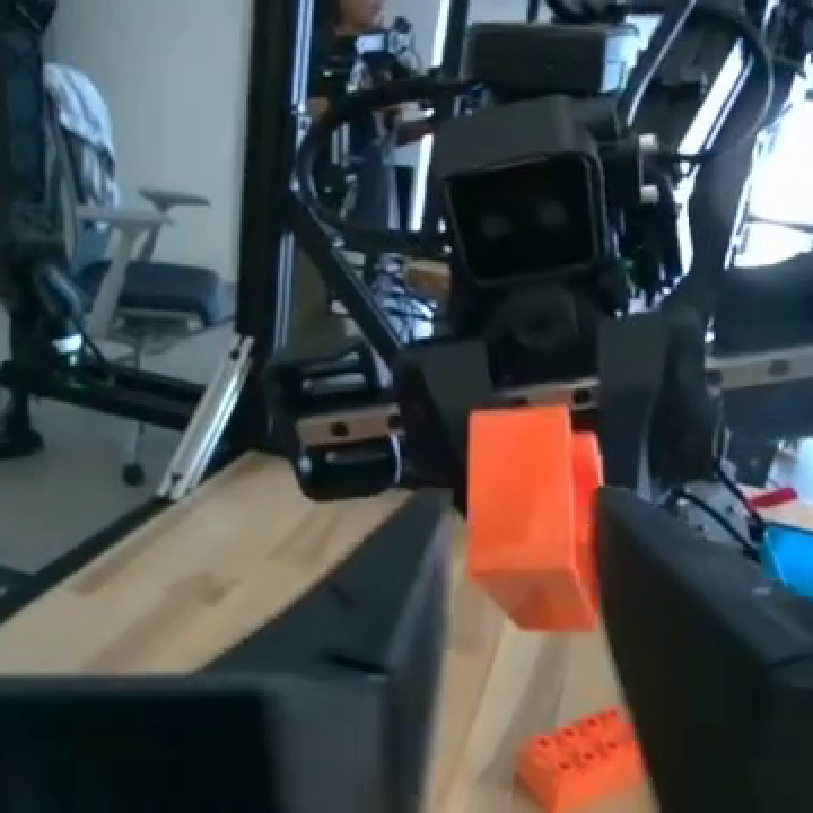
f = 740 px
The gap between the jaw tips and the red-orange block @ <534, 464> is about 2 centimeters.
